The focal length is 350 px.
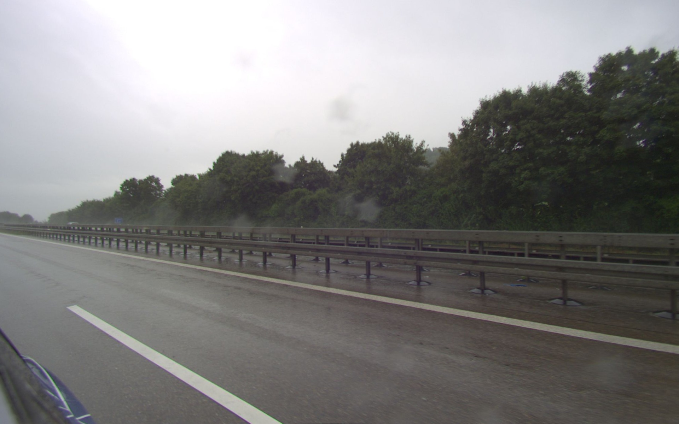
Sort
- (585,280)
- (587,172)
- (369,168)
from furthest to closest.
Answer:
(369,168), (587,172), (585,280)

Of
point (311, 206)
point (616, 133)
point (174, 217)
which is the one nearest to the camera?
point (616, 133)

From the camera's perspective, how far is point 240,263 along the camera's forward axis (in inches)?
463

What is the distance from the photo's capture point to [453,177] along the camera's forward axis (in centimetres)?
3630

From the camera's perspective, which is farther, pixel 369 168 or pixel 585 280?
pixel 369 168

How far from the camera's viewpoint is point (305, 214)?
1673 inches

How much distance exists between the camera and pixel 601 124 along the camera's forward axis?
23402 millimetres

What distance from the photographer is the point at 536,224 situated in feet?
85.5

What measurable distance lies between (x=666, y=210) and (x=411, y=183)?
18019mm

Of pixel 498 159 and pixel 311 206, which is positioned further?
pixel 311 206

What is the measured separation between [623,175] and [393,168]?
17.3m

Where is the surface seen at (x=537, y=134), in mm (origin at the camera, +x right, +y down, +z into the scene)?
(14322, -5228, 24934)

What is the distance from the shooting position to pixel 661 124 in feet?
65.6

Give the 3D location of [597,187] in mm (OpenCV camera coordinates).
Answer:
(17427, -1536, 23334)

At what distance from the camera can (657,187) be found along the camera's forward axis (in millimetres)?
21275

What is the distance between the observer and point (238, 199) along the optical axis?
48498 mm

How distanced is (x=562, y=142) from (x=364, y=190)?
57.0 feet

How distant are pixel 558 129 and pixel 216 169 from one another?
47.5m

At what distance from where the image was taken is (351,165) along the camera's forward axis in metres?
44.3

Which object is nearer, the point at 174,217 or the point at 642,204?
the point at 642,204

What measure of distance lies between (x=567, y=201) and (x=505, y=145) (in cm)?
577

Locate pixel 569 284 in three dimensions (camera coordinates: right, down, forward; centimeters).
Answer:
(357, 109, 536)

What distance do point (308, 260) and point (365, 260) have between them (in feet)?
5.97
